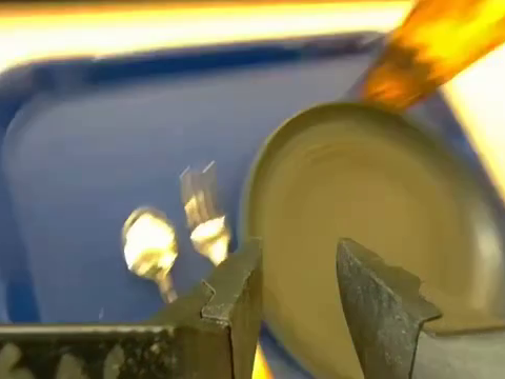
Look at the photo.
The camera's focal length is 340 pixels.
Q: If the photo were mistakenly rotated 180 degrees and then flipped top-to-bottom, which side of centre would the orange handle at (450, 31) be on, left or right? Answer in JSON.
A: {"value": "left"}
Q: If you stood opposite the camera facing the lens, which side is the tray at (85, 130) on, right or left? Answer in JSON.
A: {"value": "right"}
